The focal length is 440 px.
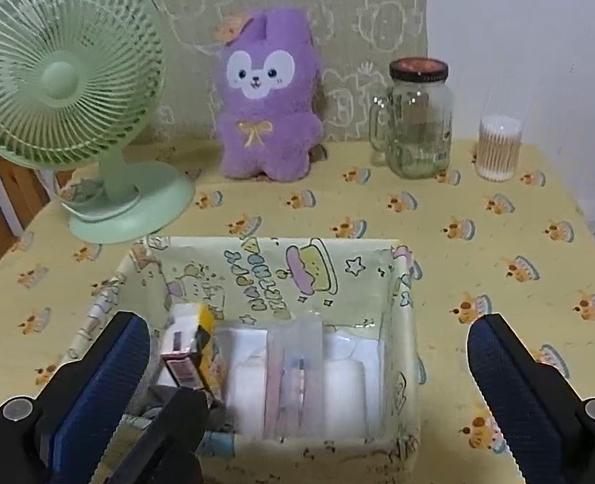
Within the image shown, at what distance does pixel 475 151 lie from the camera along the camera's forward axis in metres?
0.584

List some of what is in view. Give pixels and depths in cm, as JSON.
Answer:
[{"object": "yellow fabric basket", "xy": [401, 295], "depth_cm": 25.3}]

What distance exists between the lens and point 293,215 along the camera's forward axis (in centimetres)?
49.9

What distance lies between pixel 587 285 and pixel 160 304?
385 millimetres

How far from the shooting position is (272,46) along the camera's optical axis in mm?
512

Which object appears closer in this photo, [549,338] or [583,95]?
[549,338]

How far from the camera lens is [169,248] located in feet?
1.038

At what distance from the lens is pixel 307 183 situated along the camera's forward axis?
21.76 inches

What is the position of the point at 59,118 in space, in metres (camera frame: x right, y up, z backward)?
(-0.223, 0.110, -0.355)

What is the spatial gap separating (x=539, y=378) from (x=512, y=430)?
14 millimetres

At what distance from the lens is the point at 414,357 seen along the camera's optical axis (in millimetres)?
215

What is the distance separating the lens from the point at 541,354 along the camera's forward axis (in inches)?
12.07

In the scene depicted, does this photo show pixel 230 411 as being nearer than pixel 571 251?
Yes

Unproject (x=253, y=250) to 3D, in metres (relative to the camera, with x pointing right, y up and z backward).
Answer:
(-0.031, -0.006, -0.307)

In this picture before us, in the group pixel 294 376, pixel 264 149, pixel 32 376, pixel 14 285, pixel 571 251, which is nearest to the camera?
pixel 294 376

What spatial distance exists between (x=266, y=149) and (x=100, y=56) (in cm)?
24.4

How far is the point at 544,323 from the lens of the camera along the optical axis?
33.1 centimetres

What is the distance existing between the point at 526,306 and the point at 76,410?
1.213 feet
